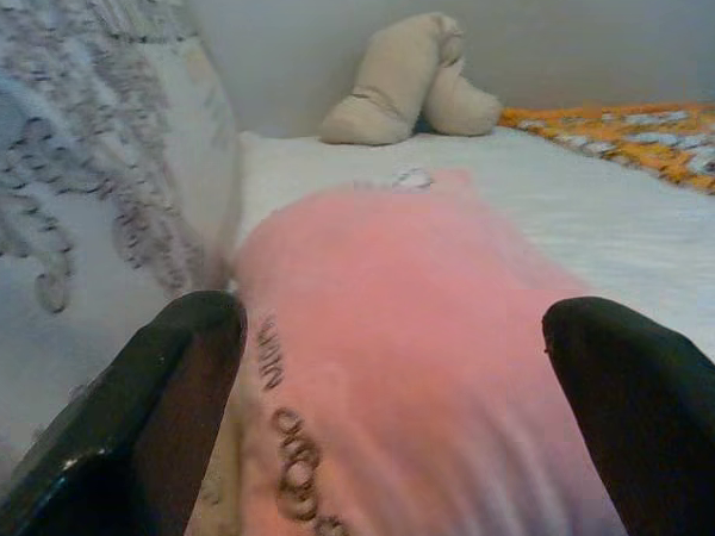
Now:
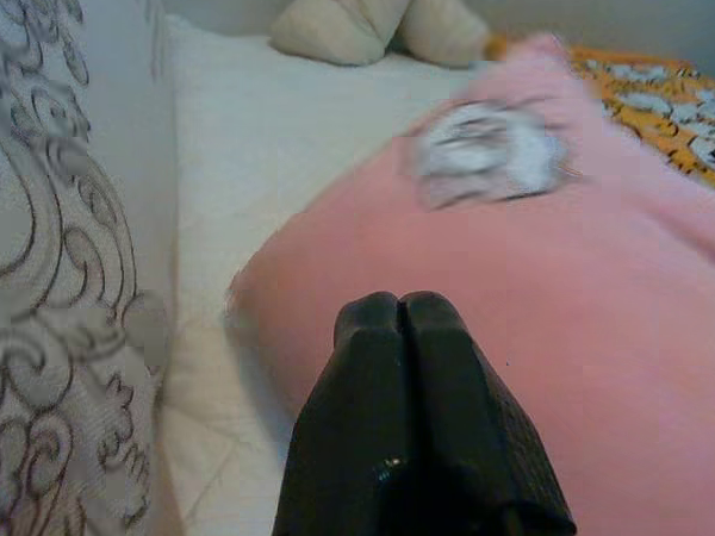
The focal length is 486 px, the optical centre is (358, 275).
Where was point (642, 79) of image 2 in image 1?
[657, 122]
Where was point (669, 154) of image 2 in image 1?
[660, 169]
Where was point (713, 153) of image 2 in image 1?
[710, 164]
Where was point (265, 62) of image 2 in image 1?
[313, 150]
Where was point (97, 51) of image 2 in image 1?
[175, 115]
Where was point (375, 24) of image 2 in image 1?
[400, 111]
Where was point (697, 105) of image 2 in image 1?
[710, 134]
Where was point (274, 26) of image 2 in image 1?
[321, 126]
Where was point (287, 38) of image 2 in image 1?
[331, 132]
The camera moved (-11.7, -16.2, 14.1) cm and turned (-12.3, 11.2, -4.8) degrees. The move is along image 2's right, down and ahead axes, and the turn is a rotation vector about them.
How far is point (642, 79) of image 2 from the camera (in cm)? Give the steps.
Match in image 1: (657, 122)
Lens distortion: small
Corrected for the turn = (657, 122) rotated by (12.3, -11.2, 4.8) degrees = (573, 42)
Shift in x = 573 - 642 = -69 px
Pixels from centre = 573 - 358 = 215 px
Depth = (focal length * move right - pixels from centre * move ahead) / shift = (486 * (-11.7) - 215 * 14.1) / (-69) = (-5686.2 - 3031.5) / (-69) = -8717.7 / (-69) = 126.3 cm
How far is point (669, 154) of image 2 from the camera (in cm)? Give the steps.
Match in image 1: (660, 169)
Lens distortion: small
Corrected for the turn = (660, 169) rotated by (12.3, -11.2, 4.8) degrees = (567, 91)
Shift in x = 567 - 669 = -102 px
Pixels from centre = 567 - 358 = 209 px
Depth = (focal length * move right - pixels from centre * move ahead) / shift = (486 * (-11.7) - 209 * 14.1) / (-102) = (-5686.2 - 2946.9) / (-102) = -8633.1 / (-102) = 84.6 cm
